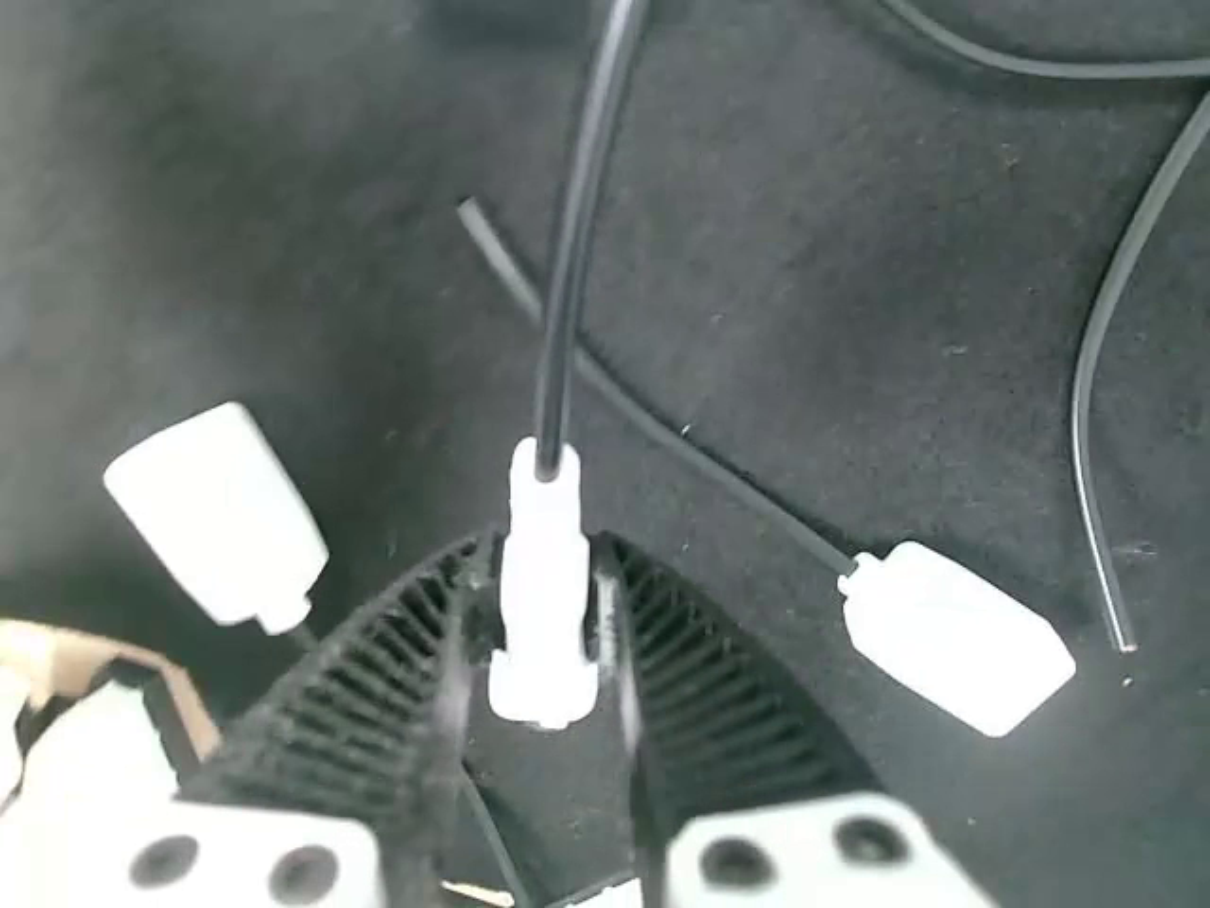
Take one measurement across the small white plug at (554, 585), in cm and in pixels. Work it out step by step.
True size: about 1.3 cm
Endpoints: (501, 580), (589, 589)
Size in the image = sqrt((589 - 501)^2 + (589 - 580)^2) = 88 px
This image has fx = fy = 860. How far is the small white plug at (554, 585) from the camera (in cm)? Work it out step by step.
Distance from the camera = focal length * true size / size in the image = 860 * 1.3 / 88 = 12.7 cm
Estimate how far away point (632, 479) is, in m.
0.217
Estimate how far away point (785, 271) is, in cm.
19.3
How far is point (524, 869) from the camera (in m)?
0.279
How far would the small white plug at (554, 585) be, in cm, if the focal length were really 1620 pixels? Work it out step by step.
Distance from the camera = focal length * true size / size in the image = 1620 * 1.3 / 88 = 23.9 cm
